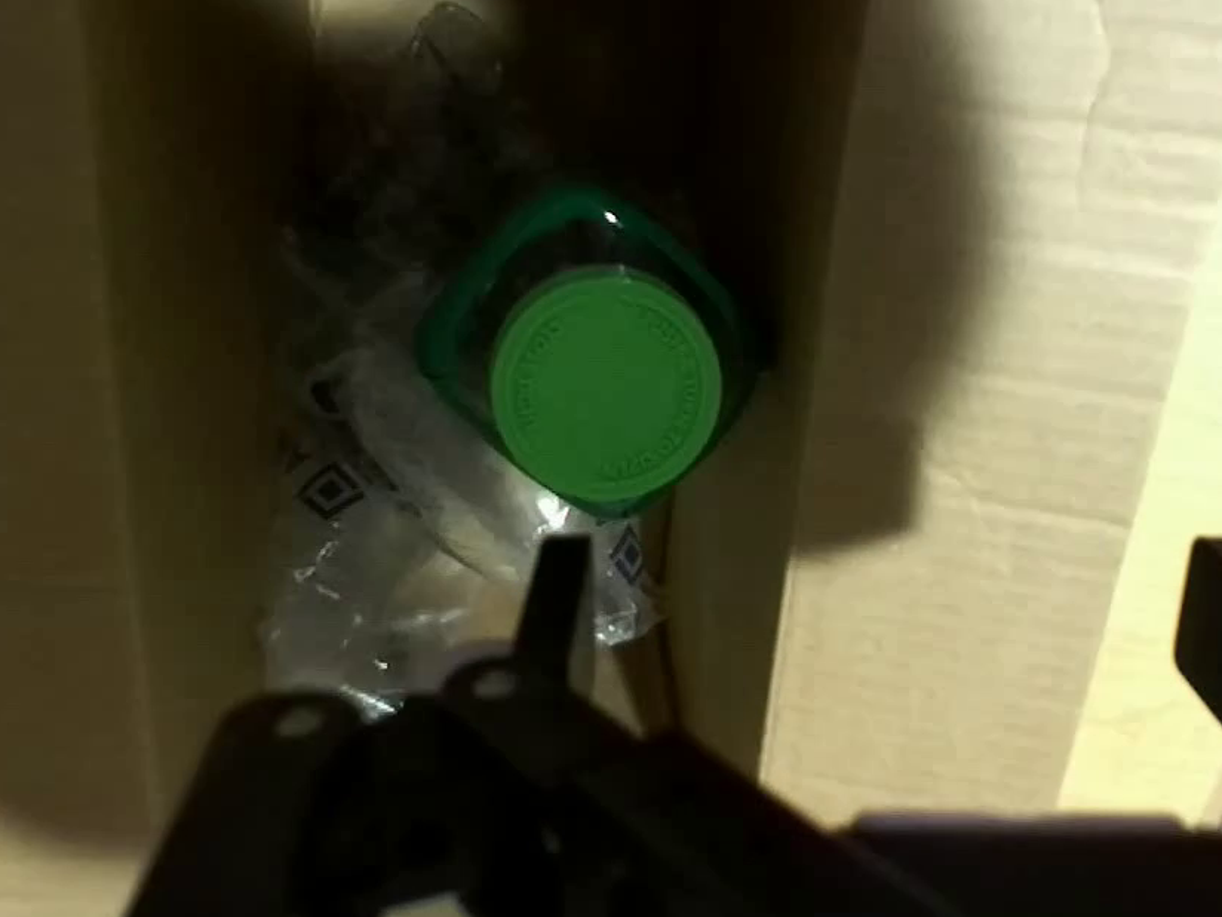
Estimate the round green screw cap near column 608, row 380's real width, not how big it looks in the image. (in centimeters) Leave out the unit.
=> 5.7
